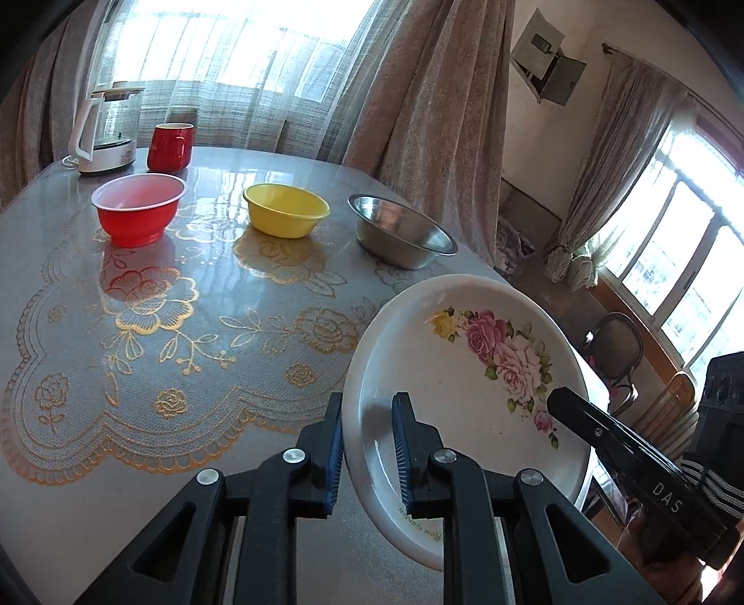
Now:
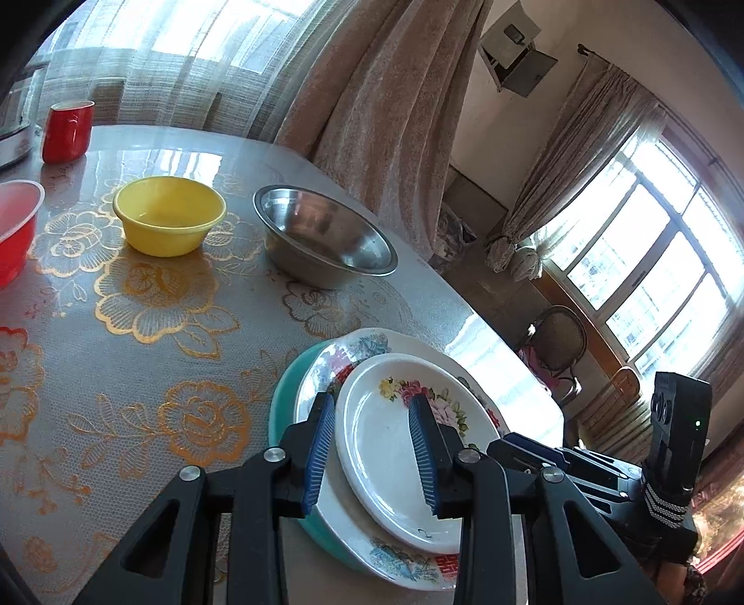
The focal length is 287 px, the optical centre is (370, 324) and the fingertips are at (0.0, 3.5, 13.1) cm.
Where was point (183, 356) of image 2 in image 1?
[310, 293]
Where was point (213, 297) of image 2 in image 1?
[325, 264]
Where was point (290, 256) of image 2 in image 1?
[379, 240]
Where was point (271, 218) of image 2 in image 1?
[361, 217]
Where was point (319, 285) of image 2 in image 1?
[400, 263]
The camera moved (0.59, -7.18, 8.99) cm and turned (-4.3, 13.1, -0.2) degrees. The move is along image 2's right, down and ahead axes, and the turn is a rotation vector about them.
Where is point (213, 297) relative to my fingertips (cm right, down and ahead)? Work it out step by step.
Same point in image 1: (325, 264)
Lens distortion: large, but it has little effect on this depth
With the camera's turn undone = (325, 264) rotated by (4.3, -13.1, 0.2) degrees = (253, 236)
Shift in y = 236 − 297 = -61 px
Pixels from centre = 236 − 324 = -88 px
Depth = (focal length × move down − pixels from centre × move ahead) / shift = (287 × (-7.18) − (-88) × 8.99) / (-61) = (-2060.66 − (-791.12)) / (-61) = -1269.54 / (-61) = 20.8 cm
Right of the camera ≈ -12.8 cm
Down from the camera ≈ -2.3 cm
From the fingertips = (right, down, depth) − fingertips = (-12.8, -2.3, 20.8) − (0.0, 3.5, 13.1) = (-12.8, -5.8, 7.7) cm
Would closing now pinch that exact spot? no
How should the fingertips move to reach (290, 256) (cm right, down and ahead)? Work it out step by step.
Same point in image 1: (379, 240)
Lens distortion: small
With the camera's turn undone = (379, 240) rotated by (4.3, -13.1, 0.2) degrees = (312, 214)
Shift in y = 214 − 256 = -42 px
Pixels from centre = 214 − 324 = -110 px
Depth = (focal length × move down − pixels from centre × move ahead) / shift = (287 × (-7.18) − (-110) × 8.99) / (-42) = (-2060.66 − (-988.9)) / (-42) = -1071.76 / (-42) = 25.5 cm
Right of the camera ≈ -7.4 cm
Down from the camera ≈ -6.4 cm
From the fingertips = (right, down, depth) − fingertips = (-7.4, -6.4, 25.5) − (0.0, 3.5, 13.1) = (-7.4, -9.9, 12.4) cm
Would closing now pinch that exact spot? no
